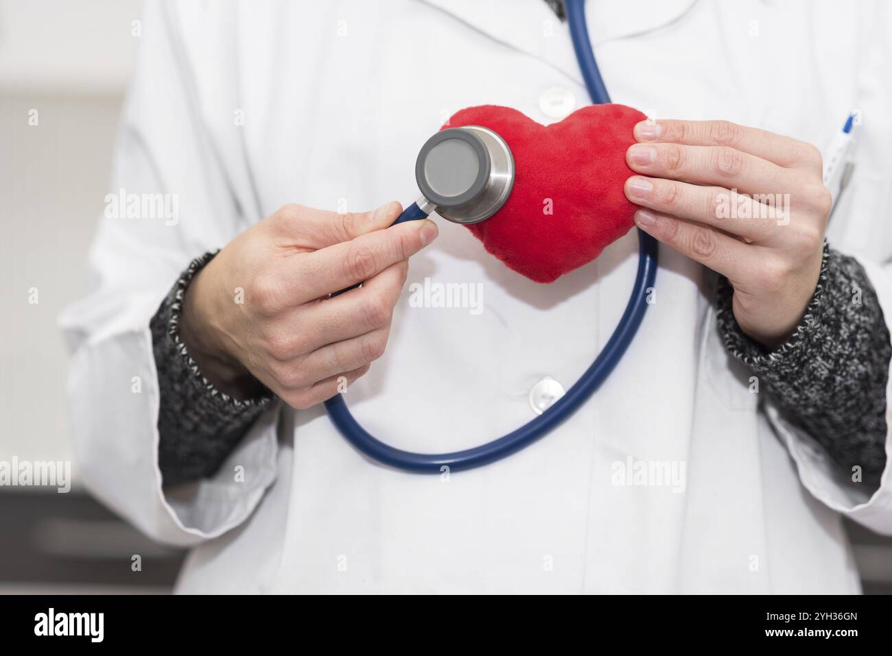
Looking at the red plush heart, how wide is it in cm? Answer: Looks like 10.0 centimeters.
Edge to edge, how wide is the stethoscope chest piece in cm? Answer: I'd say 4.6 centimeters.
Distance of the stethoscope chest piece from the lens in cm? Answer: That's 53.6 centimeters.
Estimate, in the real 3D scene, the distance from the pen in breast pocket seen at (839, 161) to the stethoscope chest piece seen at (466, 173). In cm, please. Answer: About 21.6 centimeters apart.
